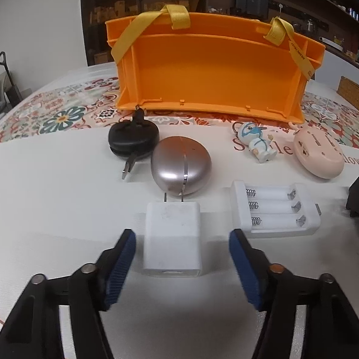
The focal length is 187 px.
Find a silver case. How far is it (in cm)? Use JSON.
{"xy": [180, 169], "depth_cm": 14.1}
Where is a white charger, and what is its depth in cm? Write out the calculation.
Pixel: (173, 239)
Endpoints: (143, 239), (200, 239)
Size in pixels = 200 - 143 = 57 px
Real size ≈ 3.5 cm
Depth = focal length · real size / size in pixels = 187 · 3.5 / 57 = 11.5 cm
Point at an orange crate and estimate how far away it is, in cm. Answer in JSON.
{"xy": [208, 66], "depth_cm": 20.3}
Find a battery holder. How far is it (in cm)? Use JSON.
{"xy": [275, 208], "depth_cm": 14.3}
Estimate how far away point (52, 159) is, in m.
0.19
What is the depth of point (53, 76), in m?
1.27
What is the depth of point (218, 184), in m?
0.17
